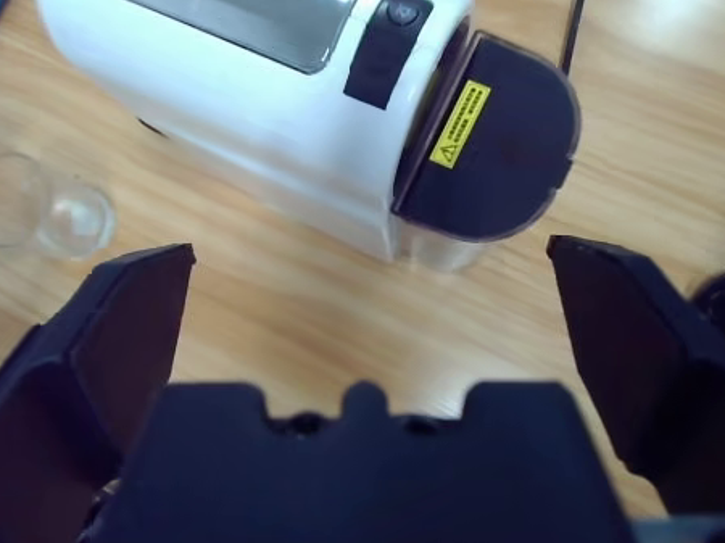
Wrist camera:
### How far from the camera would you say point column 680, row 318 is?
A: 78 millimetres B: 9 millimetres C: 38 millimetres D: 19 millimetres
A

### please estimate depth for point column 472, row 165
A: 237 millimetres B: 418 millimetres
A

### Relative to the camera, is the tumbler at column 36, row 203 farther off than the white coffee machine at column 239, row 73?
A: No B: Yes
B

### What depth would a depth sensor at the camera report for point column 537, row 31?
A: 134 millimetres B: 413 millimetres C: 284 millimetres D: 195 millimetres
B

### From where this photo was taken, how far away is point column 653, row 18?
A: 110 millimetres B: 212 millimetres C: 57 millimetres D: 406 millimetres
D

### Find the distance between point column 479, row 74 and the camera.
A: 240 millimetres B: 115 millimetres C: 55 millimetres
A

### how far away is point column 37, row 82 from the camera in this shot
A: 735 millimetres B: 447 millimetres
B

### More than 170 millimetres between the camera and point column 385, row 348?
A: Yes B: No
A

